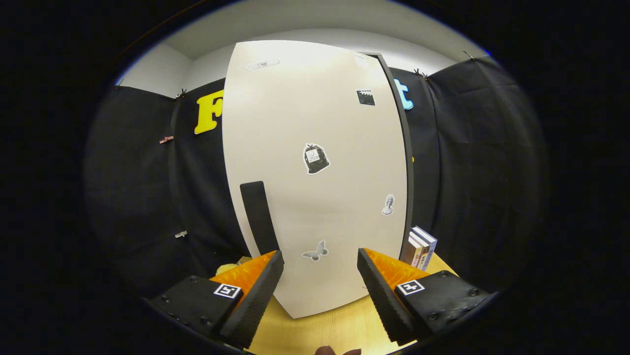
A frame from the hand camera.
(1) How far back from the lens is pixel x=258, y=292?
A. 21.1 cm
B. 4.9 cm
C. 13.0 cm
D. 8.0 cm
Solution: D.
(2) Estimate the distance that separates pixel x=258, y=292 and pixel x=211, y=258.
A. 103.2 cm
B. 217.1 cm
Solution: A.
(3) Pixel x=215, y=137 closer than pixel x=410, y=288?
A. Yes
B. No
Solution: B.
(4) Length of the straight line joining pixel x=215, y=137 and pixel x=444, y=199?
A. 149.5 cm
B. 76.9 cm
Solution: A.
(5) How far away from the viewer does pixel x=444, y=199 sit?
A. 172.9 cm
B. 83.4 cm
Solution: B.
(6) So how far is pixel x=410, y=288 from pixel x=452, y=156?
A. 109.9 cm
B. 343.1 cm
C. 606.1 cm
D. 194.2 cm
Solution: A.
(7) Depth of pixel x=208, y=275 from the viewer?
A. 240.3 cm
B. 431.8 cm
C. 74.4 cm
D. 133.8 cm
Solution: C.
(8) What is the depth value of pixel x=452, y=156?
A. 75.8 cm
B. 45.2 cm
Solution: A.
